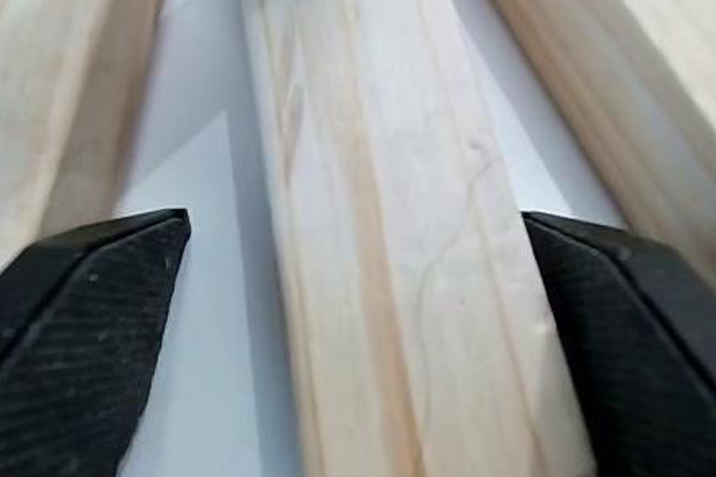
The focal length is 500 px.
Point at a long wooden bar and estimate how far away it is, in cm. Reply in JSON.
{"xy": [385, 221], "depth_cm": 7.7}
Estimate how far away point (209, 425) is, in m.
0.087
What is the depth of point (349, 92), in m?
0.086
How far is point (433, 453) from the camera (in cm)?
6.4
